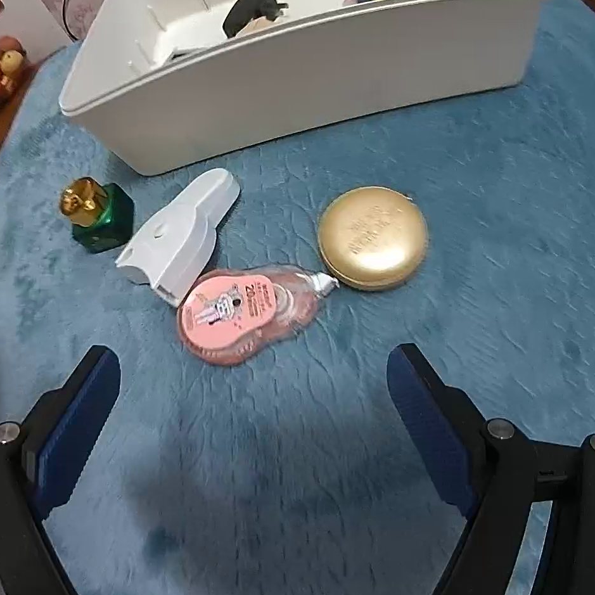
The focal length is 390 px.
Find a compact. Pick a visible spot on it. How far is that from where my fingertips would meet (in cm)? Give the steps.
Where the fingertips would meet: at (257, 351), depth ≈ 12.9 cm
Compact: at (372, 237), depth ≈ 17.5 cm
Forward = object depth - fingertip depth = 17.5 - 12.9 = 4.6 cm
Right of the fingertips ≈ 5.3 cm
Down from the fingertips ≈ -3.9 cm
Distance = sqrt(forward^2 + right^2 + down^2) = sqrt(4.6^2 + 5.3^2 + (-3.9)^2) = 8.0 cm
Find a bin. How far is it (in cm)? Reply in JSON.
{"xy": [312, 81], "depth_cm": 20.0}
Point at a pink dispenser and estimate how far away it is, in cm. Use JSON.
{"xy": [242, 313], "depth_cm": 17.8}
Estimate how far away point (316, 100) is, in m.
0.214
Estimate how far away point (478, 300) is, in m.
0.159
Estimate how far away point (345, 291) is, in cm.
18.4
